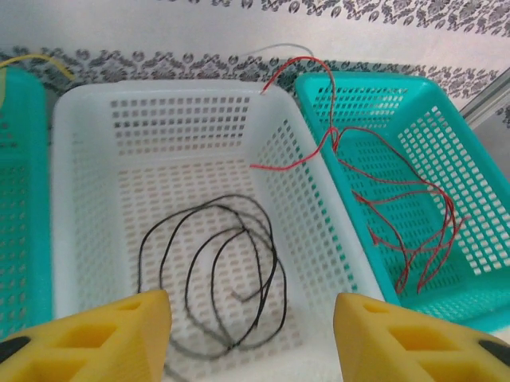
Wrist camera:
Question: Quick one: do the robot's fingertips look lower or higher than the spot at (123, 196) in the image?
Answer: lower

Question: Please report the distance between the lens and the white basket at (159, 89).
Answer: about 0.347 meters

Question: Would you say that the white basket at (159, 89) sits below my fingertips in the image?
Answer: no

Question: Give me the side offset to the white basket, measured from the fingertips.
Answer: left 0.103 meters

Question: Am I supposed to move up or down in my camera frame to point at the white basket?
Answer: up

